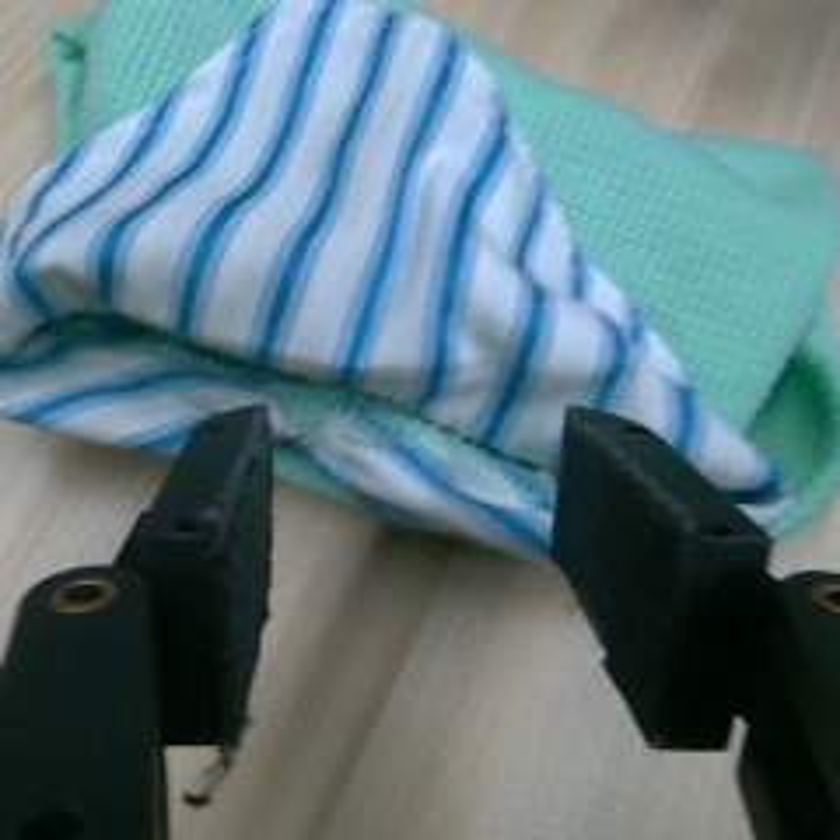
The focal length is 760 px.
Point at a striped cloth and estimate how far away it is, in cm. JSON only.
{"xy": [292, 250], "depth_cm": 11.9}
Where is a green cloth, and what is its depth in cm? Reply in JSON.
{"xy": [701, 215], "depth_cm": 14.2}
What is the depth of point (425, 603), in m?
0.14
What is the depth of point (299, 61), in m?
0.12
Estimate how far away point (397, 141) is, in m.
0.11
